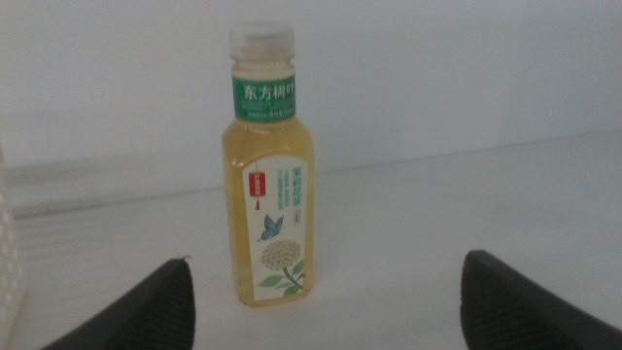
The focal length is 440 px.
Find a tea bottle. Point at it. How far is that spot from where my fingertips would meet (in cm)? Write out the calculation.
Where the fingertips would meet: at (326, 289), depth ≈ 11.9 cm
Tea bottle: at (267, 165), depth ≈ 28.4 cm
Ahead = object depth - fingertip depth = 28.4 - 11.9 = 16.5 cm
Right of the fingertips ≈ -3.2 cm
Down from the fingertips ≈ -3.7 cm
Distance = √(ahead² + right² + down²) = √(16.5² + (-3.2)² + (-3.7)²) = 17.2 cm
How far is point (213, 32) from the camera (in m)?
0.431
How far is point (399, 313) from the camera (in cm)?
33.7
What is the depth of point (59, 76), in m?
0.406
